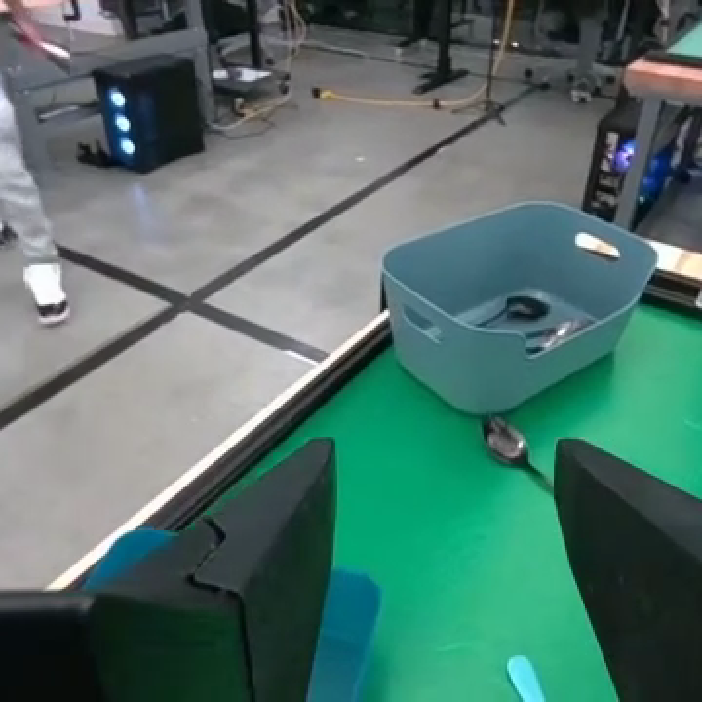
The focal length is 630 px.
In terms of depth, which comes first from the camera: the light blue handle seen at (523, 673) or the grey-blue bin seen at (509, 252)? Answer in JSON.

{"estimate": "light blue handle"}

